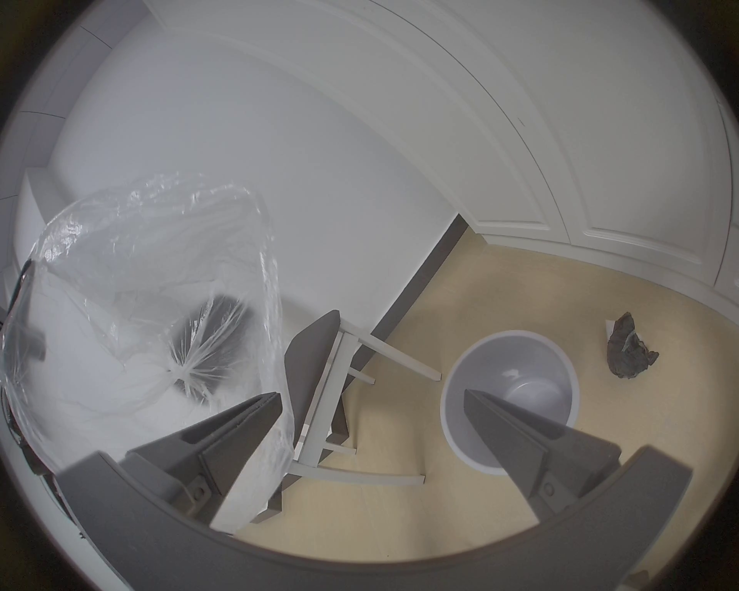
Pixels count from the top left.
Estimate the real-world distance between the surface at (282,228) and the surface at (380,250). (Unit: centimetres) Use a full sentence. The straight-line distance between the surface at (282,228) and the surface at (380,250) is 42.8 centimetres.
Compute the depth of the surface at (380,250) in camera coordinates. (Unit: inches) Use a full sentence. Along the camera's viewing axis, the surface at (380,250) is 34.3 inches out.
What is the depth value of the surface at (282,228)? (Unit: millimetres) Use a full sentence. The surface at (282,228) has a depth from the camera of 743 millimetres.
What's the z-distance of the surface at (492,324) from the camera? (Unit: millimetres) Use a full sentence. In this image, the depth of the surface at (492,324) is roughly 572 millimetres.
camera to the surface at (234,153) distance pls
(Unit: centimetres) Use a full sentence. From the lens, the surface at (234,153) is about 59.2 centimetres away.
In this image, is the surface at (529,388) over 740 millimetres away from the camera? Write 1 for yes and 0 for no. 0
